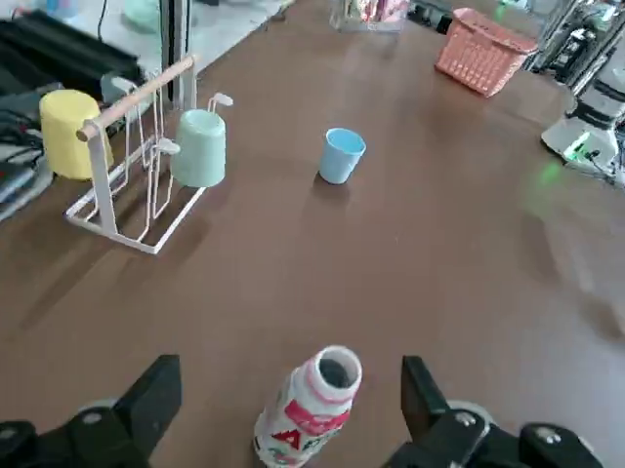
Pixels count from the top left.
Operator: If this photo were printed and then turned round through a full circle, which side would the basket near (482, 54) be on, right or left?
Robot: right
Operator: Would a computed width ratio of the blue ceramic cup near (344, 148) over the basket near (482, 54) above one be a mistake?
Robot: yes
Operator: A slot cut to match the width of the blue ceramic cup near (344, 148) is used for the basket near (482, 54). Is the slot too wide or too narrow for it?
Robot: too narrow
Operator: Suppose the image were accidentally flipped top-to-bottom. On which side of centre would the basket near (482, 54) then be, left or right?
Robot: right
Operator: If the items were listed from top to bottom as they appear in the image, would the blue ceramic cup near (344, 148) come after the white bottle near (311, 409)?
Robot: no
